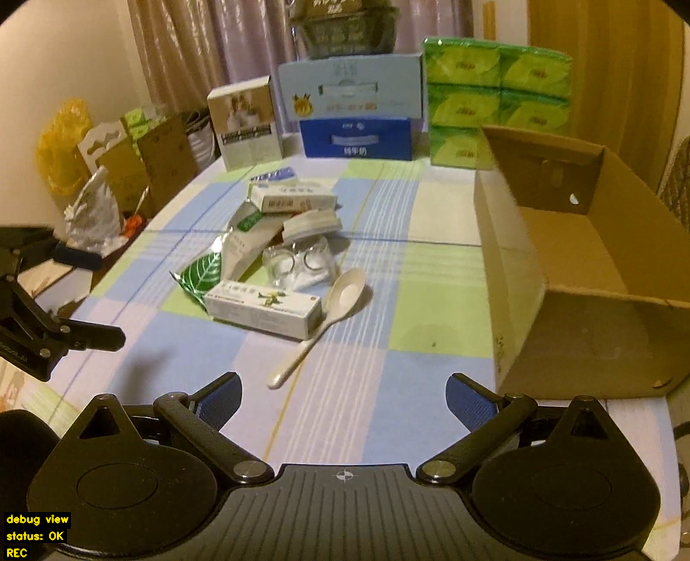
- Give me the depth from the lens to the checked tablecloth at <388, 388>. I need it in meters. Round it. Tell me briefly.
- 0.27 m from the camera.
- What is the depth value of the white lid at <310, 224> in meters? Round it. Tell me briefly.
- I'd estimate 0.37 m.
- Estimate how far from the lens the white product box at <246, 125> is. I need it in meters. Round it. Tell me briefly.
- About 0.58 m.
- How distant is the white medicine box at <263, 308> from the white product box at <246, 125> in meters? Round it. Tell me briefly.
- ~0.47 m
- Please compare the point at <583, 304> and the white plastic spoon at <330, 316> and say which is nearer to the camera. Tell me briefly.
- It looks like the point at <583, 304> is nearer.
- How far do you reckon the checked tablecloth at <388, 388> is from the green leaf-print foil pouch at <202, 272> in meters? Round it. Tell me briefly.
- I get 0.26 m.
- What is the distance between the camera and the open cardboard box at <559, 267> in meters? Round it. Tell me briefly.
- Close to 0.34 m.
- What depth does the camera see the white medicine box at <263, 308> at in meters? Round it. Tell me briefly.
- The depth is 0.31 m.
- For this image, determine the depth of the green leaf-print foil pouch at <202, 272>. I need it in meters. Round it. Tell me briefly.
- About 0.37 m.
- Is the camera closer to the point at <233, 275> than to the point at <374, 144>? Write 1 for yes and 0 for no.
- 1
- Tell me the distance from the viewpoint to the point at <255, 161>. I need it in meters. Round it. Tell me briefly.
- I'd estimate 0.64 m.
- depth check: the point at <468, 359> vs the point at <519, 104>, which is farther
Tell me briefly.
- That would be the point at <519, 104>.
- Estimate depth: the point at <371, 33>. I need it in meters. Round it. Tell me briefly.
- Roughly 0.42 m.
